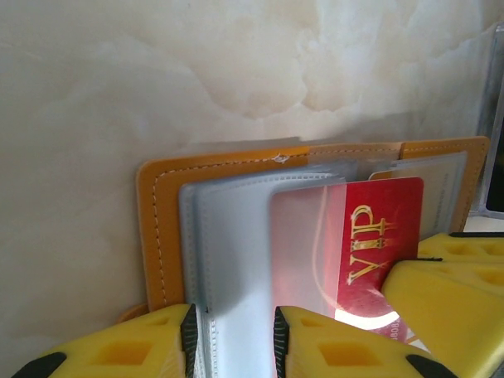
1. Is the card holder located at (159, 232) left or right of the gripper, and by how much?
left: 2.0 cm
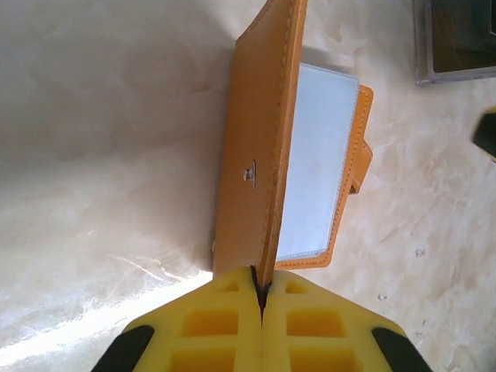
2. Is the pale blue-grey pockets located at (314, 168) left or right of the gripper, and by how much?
right: 2.6 cm
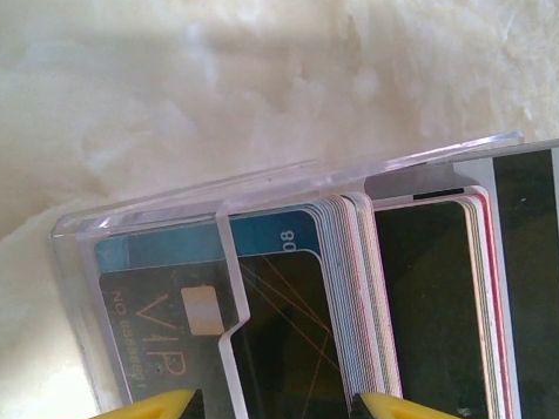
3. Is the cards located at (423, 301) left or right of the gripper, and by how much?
right: 3.5 cm
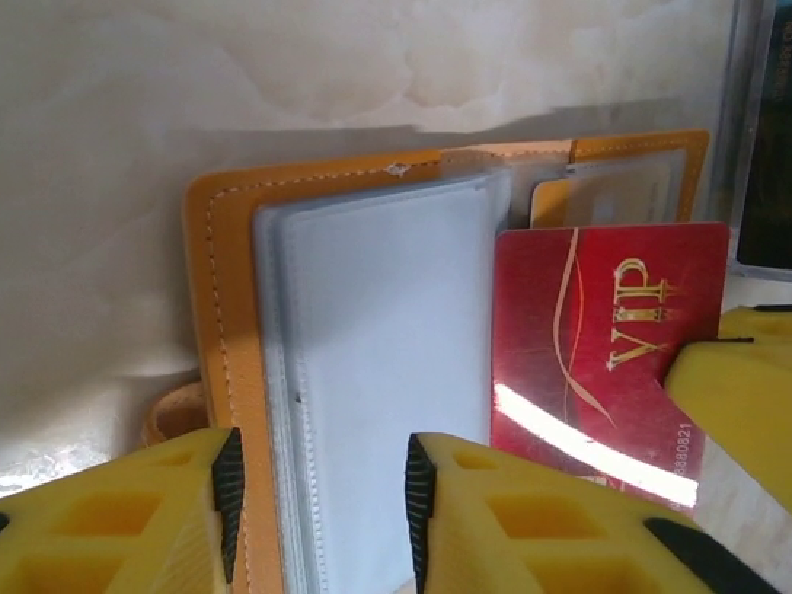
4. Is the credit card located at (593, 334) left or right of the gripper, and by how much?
right: 6.6 cm
